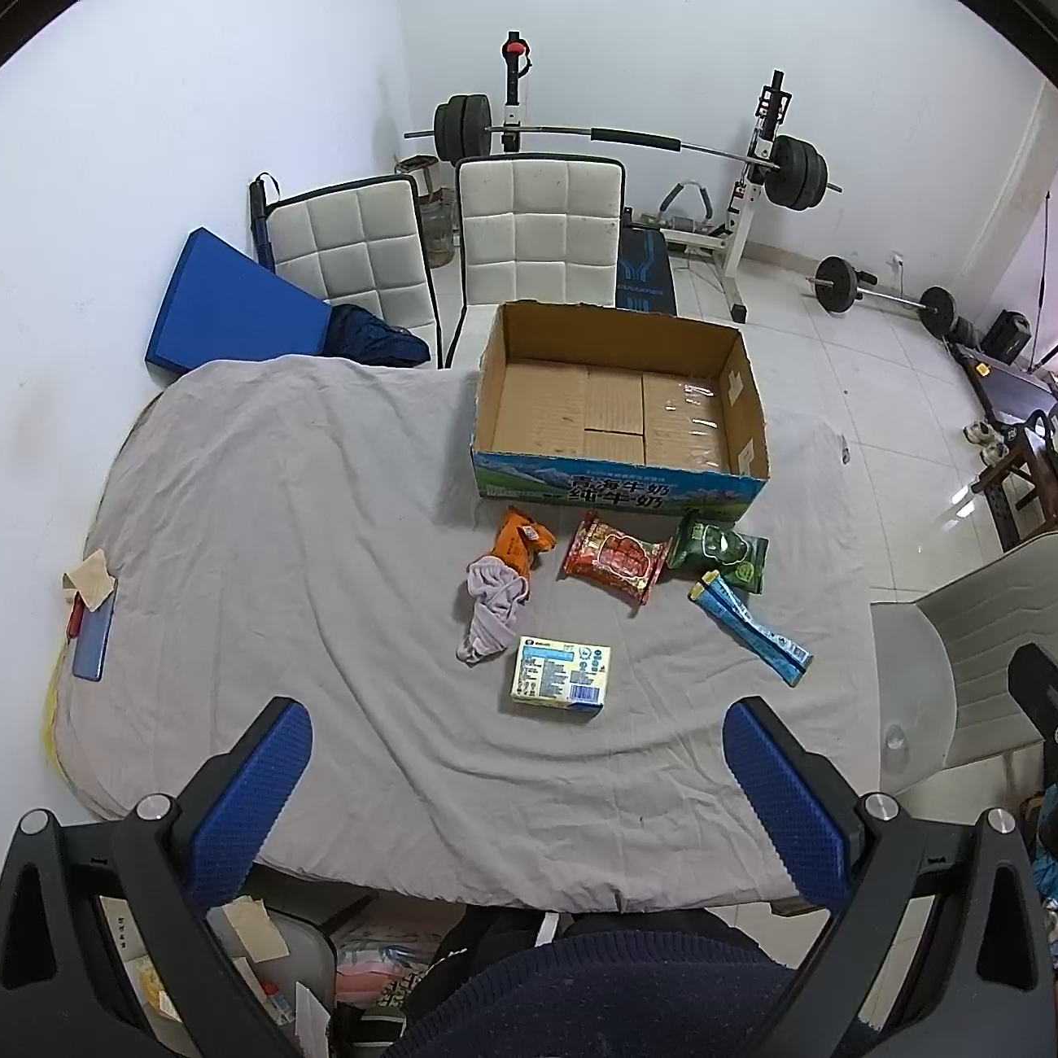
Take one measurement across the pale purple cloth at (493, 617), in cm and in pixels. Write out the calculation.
Physical span ≈ 10.0 cm
Endpoints: (488, 656), (501, 560)
Span in the image = sqrt((501 - 488)^2 + (656 - 560)^2) = 97 px
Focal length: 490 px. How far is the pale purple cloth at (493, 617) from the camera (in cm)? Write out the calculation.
Depth = focal length * physical span / span in the image = 490 * 10.0 / 97 = 50.5 cm
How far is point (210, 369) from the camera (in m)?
0.659
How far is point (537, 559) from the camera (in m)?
0.556
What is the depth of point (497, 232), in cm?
114.4
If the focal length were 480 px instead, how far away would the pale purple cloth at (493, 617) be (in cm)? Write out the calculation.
Depth = focal length * physical span / span in the image = 480 * 10.0 / 97 = 49.5 cm
